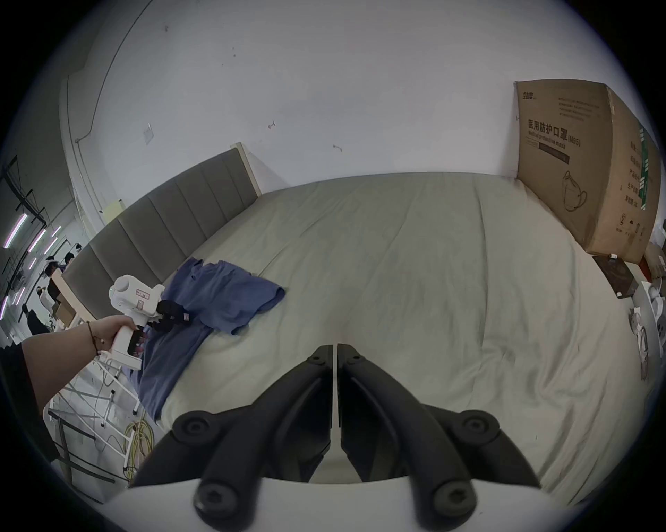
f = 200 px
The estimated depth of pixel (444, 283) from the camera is 12.7 in.
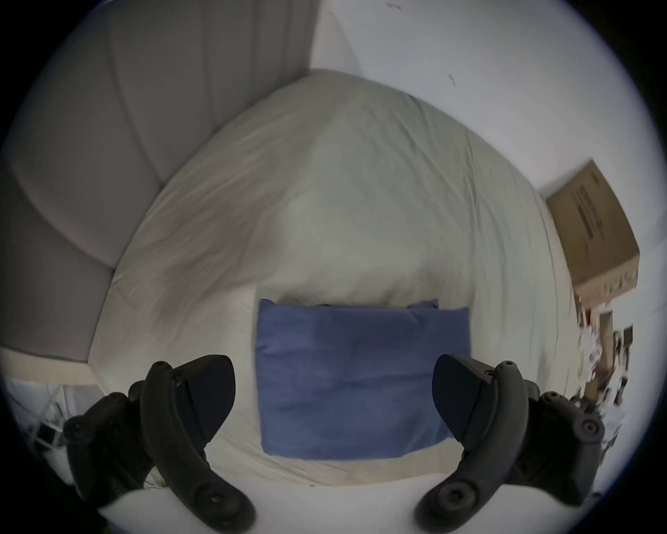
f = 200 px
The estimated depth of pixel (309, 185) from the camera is 10.8 in.
